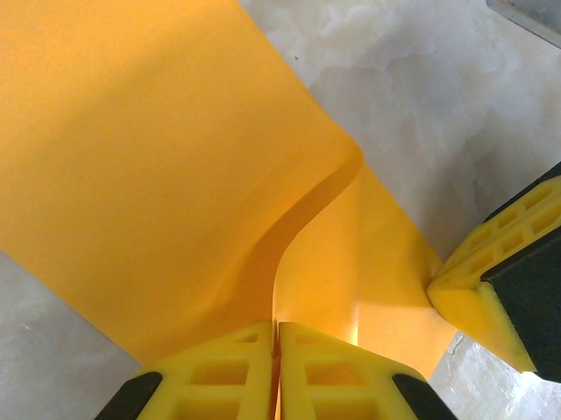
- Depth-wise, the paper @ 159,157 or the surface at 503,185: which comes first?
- The paper @ 159,157.
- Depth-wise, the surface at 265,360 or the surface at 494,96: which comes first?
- The surface at 265,360.
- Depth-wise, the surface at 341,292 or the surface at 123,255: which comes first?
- The surface at 123,255.
